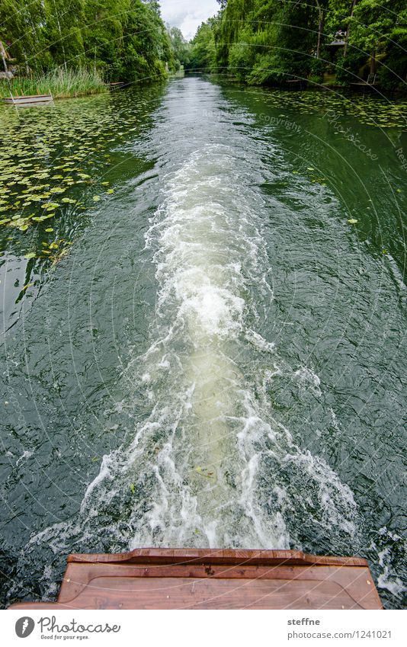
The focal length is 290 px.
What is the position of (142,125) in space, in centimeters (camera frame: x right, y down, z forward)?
(-293, -957, 1390)

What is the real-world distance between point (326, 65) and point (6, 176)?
25.5 metres

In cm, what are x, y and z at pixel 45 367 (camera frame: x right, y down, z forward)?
(-205, 57, 373)

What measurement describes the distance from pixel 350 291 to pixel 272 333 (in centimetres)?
174

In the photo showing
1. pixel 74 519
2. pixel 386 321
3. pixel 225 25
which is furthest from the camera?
pixel 225 25

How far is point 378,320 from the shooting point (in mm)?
4305

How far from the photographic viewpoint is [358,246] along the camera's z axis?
18.8 ft

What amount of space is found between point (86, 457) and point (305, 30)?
3061 cm

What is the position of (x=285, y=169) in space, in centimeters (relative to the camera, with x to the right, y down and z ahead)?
(255, -480, 896)

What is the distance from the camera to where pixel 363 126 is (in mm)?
11953

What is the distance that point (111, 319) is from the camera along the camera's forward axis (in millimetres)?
4395

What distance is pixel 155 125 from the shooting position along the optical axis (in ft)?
45.7

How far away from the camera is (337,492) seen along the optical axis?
2645mm

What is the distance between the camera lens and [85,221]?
6.64m

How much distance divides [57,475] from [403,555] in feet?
10.0

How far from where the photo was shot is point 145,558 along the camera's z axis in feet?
6.12

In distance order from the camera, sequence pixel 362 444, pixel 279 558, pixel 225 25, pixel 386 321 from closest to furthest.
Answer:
pixel 279 558 → pixel 362 444 → pixel 386 321 → pixel 225 25

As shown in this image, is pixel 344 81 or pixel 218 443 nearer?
pixel 218 443

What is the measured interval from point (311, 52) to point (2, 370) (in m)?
30.1

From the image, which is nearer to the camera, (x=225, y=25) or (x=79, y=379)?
(x=79, y=379)

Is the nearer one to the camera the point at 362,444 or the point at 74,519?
the point at 74,519

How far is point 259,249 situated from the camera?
5770 mm

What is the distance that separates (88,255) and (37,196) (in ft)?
10.6
